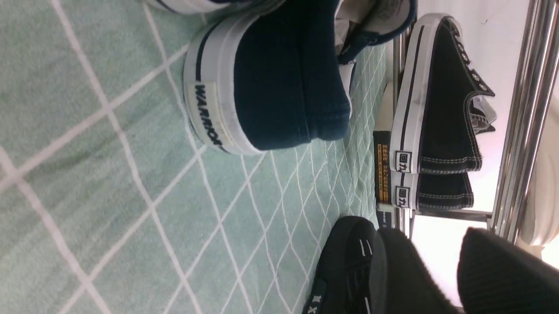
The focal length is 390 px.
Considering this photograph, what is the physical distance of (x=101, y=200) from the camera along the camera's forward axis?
0.554 ft

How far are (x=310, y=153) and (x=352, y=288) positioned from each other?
14.1 cm

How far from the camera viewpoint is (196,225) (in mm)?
230

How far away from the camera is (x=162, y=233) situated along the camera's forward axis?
206 millimetres

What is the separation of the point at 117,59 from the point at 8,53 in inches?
1.88

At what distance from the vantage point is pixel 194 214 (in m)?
0.23

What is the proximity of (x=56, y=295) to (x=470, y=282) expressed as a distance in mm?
144

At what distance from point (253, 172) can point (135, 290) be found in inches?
4.85

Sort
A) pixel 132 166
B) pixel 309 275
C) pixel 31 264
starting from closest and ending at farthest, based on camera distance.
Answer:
pixel 31 264
pixel 132 166
pixel 309 275

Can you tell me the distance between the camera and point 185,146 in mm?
217

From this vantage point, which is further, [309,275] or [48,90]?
[309,275]

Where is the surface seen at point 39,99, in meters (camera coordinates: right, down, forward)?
(-0.086, -0.022, 0.140)

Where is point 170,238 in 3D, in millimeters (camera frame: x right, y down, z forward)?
(-60, 41, 210)

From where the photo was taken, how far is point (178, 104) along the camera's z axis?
0.21 metres

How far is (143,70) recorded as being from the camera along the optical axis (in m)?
0.18

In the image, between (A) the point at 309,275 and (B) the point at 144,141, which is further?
(A) the point at 309,275

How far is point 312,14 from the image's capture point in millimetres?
194

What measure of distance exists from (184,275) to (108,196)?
2.83 inches

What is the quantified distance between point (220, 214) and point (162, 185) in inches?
2.23

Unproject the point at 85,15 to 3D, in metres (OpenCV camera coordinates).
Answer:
(-0.078, -0.058, 0.157)

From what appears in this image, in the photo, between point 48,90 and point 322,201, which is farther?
point 322,201

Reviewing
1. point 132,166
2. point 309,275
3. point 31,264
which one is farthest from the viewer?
point 309,275

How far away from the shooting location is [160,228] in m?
0.20
